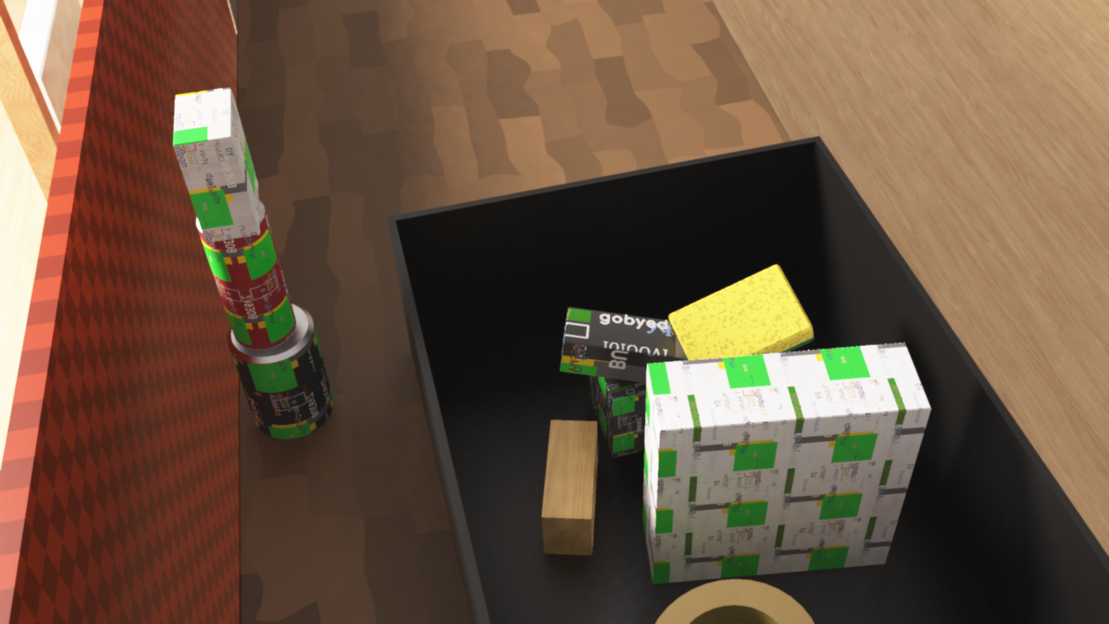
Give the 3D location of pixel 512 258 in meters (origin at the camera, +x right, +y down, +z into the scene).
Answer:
(-0.039, -0.049, 1.070)

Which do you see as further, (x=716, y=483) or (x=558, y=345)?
(x=558, y=345)

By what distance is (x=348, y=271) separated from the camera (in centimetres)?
121.3

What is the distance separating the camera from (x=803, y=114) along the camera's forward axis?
7.862 feet

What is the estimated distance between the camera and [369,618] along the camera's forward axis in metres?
0.927

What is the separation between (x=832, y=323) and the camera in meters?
1.110

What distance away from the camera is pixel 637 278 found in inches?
44.41

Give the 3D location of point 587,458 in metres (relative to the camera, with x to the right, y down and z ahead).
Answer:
(0.027, 0.121, 0.962)

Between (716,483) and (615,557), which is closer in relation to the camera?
(716,483)

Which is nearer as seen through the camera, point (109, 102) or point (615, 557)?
point (615, 557)

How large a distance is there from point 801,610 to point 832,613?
175 millimetres

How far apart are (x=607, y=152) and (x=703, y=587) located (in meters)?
0.668

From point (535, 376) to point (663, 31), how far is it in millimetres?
616

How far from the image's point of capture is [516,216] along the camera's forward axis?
103.6cm

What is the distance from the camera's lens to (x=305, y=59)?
1.497 m

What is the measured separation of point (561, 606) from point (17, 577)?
0.409 metres

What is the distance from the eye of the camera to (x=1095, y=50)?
2.520m
